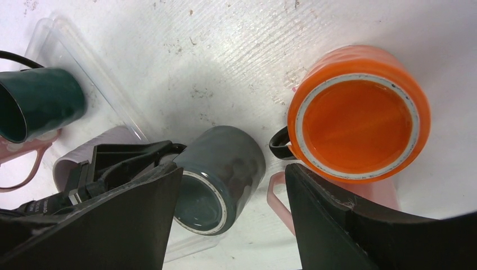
Suppose the image is rotated 180 degrees. Which of the dark teal mug at (42, 95) or the pink mug at (12, 150) would end up nearer the bottom edge?
(1) the dark teal mug
(2) the pink mug
(1)

Flicking between left and right images of a stereo camera here, which would appear to jump more: the dark grey mug at (221, 161) or the pink mug at (12, 150)?
(1) the pink mug
(2) the dark grey mug
(2)

To guard the dark grey mug at (221, 161) against a sideways collision with the dark teal mug at (42, 95), on which side of the dark grey mug at (221, 161) should a bumper go, right or left?
(1) left
(2) right
(1)

After exchanging the two side halves of this picture, would the left half contain the dark teal mug at (42, 95)?
(1) yes
(2) no
(2)

Filling the blank in 'the dark grey mug at (221, 161) is to the ___ of the pink mug at (12, 150)', which word makes it true, right or left?
(1) right
(2) left
(1)

